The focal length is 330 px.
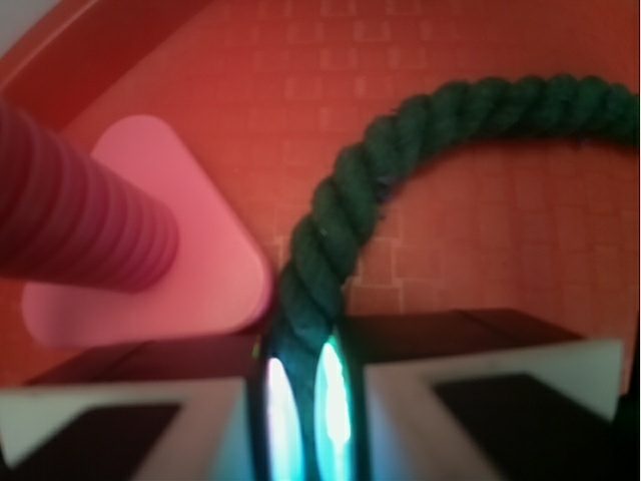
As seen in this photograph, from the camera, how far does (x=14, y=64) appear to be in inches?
3.05

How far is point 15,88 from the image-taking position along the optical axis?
80 mm
